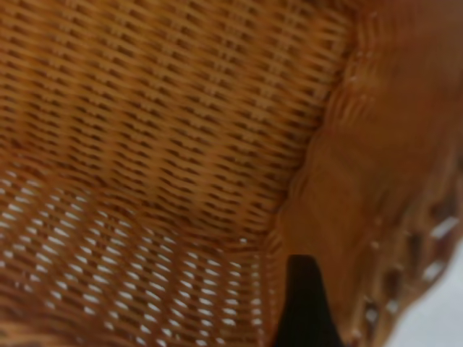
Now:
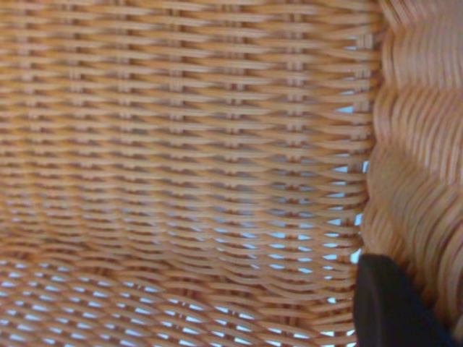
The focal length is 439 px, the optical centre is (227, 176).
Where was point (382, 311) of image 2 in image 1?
on the gripper
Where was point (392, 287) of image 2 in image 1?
on the gripper
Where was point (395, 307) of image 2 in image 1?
on the gripper
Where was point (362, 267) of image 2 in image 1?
on the gripper
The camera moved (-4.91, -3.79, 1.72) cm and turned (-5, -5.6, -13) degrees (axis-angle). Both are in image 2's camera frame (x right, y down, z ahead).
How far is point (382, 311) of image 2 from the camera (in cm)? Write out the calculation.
In image 1: it moves with the camera, so can't triangulate
Depth: about 9.3 cm
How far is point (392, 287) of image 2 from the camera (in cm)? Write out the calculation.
In image 1: it moves with the camera, so can't triangulate
Depth: about 10.2 cm
